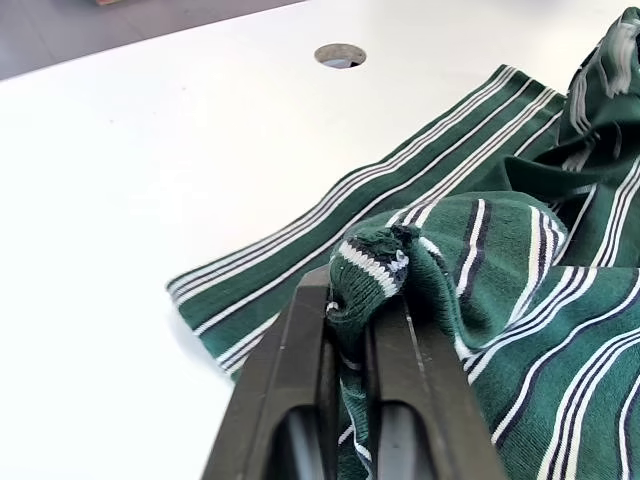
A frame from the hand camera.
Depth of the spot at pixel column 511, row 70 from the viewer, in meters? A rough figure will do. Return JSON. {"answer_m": 0.30}
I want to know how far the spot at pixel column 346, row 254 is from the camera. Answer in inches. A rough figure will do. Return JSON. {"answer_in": 3}
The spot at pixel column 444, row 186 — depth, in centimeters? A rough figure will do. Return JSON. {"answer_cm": 21}
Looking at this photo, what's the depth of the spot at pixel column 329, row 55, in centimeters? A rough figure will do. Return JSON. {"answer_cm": 31}
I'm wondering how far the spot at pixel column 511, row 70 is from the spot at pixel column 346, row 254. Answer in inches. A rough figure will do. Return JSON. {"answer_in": 13}
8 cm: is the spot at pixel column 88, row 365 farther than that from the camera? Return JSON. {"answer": true}
